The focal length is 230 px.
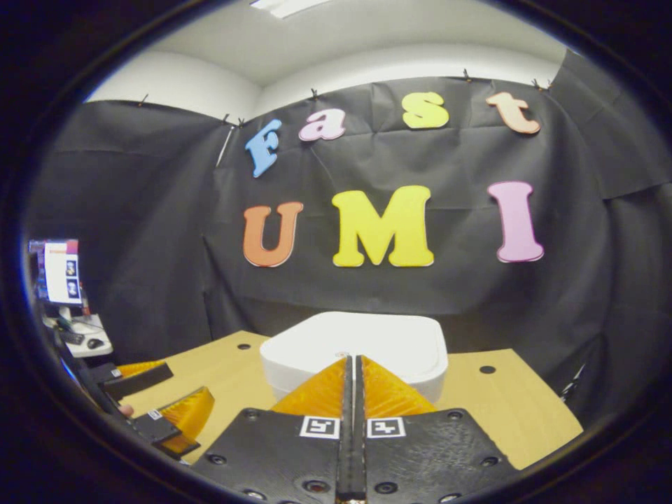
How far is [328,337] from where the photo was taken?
0.855 feet

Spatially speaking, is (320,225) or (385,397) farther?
(320,225)

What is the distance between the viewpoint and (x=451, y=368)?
1.790 ft

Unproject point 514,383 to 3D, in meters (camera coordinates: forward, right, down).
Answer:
(0.364, 0.488, 0.417)

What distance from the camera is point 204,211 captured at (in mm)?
1072

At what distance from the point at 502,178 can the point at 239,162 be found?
49.00 inches

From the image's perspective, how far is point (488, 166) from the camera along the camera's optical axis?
0.584 meters

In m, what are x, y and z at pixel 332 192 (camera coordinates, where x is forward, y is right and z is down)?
(0.825, -0.018, -0.255)

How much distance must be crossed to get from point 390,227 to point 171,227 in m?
1.039

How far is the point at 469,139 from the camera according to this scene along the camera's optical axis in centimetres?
61.2

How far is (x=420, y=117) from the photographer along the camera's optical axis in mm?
691

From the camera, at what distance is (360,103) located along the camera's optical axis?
81.7 cm

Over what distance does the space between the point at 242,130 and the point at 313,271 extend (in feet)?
3.650

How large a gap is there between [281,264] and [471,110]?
1080mm

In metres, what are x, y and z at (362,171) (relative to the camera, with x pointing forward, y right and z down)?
(0.777, 0.091, -0.341)

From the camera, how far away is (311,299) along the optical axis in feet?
2.749

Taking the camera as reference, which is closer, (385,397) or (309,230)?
(385,397)

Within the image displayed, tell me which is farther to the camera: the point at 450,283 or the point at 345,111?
the point at 345,111

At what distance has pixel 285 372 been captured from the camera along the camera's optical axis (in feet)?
0.605

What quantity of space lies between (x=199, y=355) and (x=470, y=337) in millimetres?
990

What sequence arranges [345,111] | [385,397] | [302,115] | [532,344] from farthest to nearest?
[302,115] > [345,111] > [532,344] > [385,397]

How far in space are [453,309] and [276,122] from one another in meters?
1.294

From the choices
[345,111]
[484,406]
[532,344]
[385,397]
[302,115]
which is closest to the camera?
[385,397]
